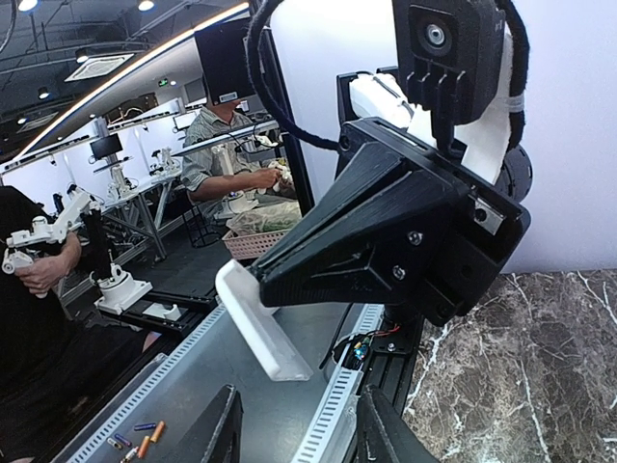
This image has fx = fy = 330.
Q: which is nearer, pixel (517, 29) or pixel (157, 158)
A: Pixel (517, 29).
Q: In the actual world, pixel (157, 158) is how far from pixel (517, 29)?
A: 157.4 in.
Q: what depth is pixel (201, 49) at
A: 30.7 in.
Q: Let me know whether pixel (377, 13) is farther from the camera than 30 in. Answer yes or no.
A: No.
Q: Is pixel (200, 179) farther from the camera than pixel (119, 311), or is it the other way around?
A: Pixel (200, 179).
Q: How far from the camera would you say pixel (304, 35) is?
A: 25.2 in.
Q: what is distance between pixel (201, 49) and pixel (200, 179)
A: 24.1 in.
